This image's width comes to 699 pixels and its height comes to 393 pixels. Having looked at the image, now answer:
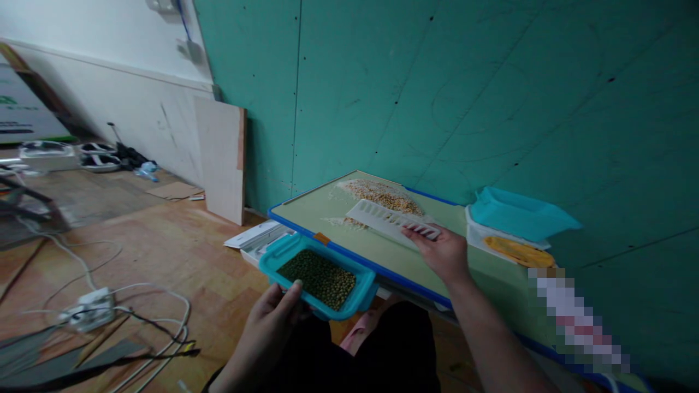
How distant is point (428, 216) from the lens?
481 mm

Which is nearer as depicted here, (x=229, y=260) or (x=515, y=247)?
(x=515, y=247)

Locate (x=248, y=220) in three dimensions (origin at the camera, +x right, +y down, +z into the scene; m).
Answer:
(-0.725, 0.240, 1.212)

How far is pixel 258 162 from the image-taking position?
3.445ft

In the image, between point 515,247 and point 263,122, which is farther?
point 263,122

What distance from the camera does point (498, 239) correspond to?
0.436 m

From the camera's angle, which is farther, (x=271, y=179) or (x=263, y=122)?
(x=271, y=179)

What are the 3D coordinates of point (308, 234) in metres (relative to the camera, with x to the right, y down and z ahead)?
(-0.088, 0.111, 0.356)

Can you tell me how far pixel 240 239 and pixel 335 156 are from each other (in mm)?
902

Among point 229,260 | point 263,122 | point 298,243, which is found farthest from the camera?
point 229,260

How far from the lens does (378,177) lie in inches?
26.67

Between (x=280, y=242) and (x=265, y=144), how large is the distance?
835 millimetres

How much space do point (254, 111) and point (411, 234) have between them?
983 mm

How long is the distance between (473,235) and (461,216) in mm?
150

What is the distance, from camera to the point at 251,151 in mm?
1023

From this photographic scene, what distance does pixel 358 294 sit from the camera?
0.291 m

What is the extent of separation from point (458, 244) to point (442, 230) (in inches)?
1.26

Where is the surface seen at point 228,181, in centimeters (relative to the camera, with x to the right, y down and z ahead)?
(-75.8, -11.4, 105.7)

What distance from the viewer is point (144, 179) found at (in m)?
1.504

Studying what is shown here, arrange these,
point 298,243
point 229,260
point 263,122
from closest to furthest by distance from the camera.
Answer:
1. point 298,243
2. point 263,122
3. point 229,260

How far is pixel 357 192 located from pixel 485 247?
36.9 centimetres

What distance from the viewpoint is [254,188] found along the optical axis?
1.238 meters

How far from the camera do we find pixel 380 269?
0.309m
